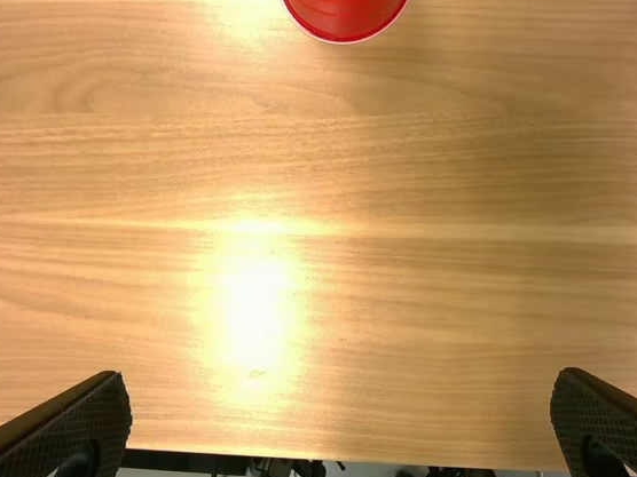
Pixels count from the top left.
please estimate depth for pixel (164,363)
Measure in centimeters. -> Approx. 34.5cm.
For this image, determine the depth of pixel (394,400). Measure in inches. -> Approx. 13.1in.
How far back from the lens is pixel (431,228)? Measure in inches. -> Approx. 12.5in.
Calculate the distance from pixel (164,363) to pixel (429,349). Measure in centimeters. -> Approx. 20.0cm.
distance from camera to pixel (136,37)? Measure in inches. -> Approx. 12.8in.
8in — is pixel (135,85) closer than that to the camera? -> No.
